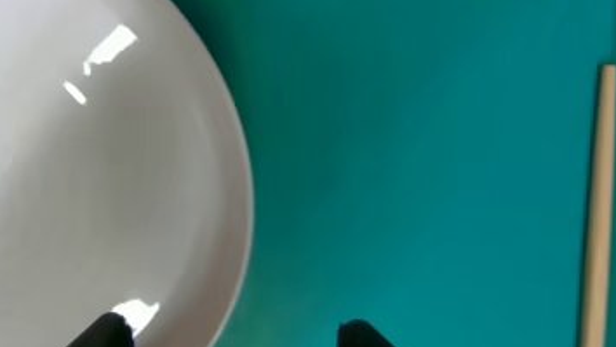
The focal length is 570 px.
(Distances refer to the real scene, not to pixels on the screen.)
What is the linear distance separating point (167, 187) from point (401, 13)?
9.2cm

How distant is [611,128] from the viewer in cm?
19.4

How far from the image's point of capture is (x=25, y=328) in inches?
7.59

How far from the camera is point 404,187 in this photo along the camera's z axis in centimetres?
19.6

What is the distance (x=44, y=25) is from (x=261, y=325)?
0.415ft

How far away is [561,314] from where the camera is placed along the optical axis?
220 mm

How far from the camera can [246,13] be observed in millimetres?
171

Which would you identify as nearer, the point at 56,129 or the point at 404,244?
the point at 56,129

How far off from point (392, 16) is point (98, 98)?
0.095 m

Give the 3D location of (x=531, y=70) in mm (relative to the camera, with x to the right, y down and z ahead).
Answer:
(70, -33, 188)

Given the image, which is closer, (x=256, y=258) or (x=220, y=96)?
(x=220, y=96)

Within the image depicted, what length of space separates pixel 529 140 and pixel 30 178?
0.542 feet

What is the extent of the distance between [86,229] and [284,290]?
7.2cm

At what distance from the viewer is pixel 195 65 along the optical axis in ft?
0.563

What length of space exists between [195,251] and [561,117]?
128 millimetres

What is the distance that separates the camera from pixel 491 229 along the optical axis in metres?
0.205

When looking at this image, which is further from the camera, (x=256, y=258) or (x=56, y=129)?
(x=256, y=258)

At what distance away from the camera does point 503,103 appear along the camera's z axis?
0.191 meters

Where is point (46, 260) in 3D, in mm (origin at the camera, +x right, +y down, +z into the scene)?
(-90, 30, 186)

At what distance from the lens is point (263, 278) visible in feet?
0.660

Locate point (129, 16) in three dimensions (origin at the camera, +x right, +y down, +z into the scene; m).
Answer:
(-0.054, -0.047, 0.164)
